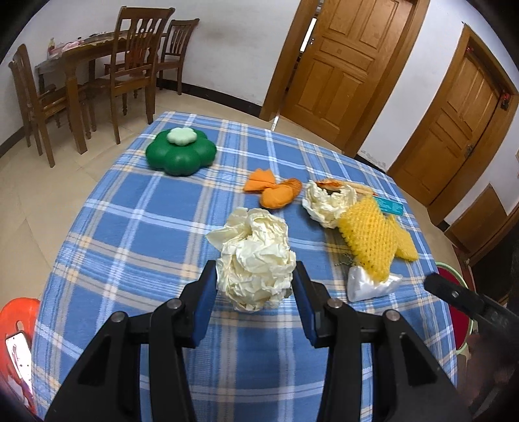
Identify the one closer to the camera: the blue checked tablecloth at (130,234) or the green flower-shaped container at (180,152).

The blue checked tablecloth

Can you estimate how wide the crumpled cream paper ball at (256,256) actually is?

4.3 cm

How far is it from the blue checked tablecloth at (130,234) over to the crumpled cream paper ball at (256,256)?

13.9 cm

